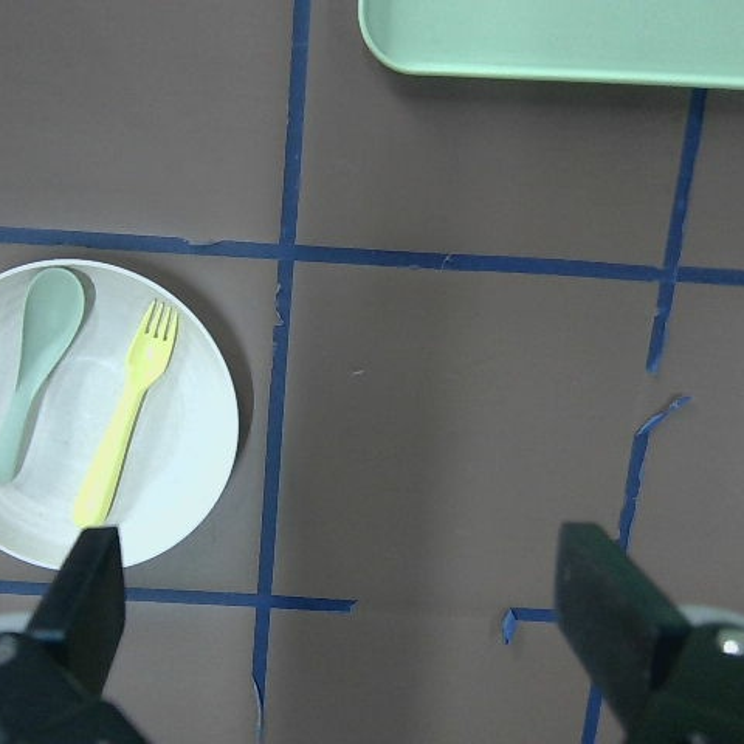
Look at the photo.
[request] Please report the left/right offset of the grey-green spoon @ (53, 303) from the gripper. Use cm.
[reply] Left by 16.1 cm
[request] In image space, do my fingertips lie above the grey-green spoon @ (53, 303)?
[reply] No
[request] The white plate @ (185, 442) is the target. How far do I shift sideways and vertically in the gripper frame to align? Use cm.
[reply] Left by 8.4 cm, down by 7.3 cm
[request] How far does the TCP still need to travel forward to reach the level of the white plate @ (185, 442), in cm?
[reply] ~30.4 cm
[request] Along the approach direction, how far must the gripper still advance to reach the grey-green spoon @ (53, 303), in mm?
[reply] ~292 mm
